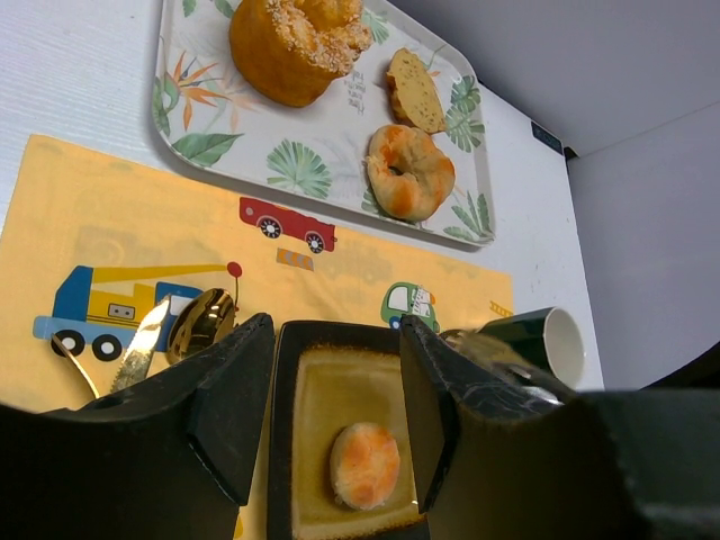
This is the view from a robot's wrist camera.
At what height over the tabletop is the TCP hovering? approx. 213 millimetres
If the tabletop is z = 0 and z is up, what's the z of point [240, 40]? approx. 27 millimetres
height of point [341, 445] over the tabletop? approx. 20 millimetres
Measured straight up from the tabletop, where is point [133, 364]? approx. 0 millimetres
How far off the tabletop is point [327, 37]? approx. 83 millimetres
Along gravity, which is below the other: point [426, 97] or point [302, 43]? point [426, 97]
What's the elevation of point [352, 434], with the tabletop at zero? approx. 24 millimetres
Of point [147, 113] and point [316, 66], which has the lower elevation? point [147, 113]
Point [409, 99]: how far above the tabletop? approx. 34 millimetres
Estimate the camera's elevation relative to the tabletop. approx. 333 millimetres
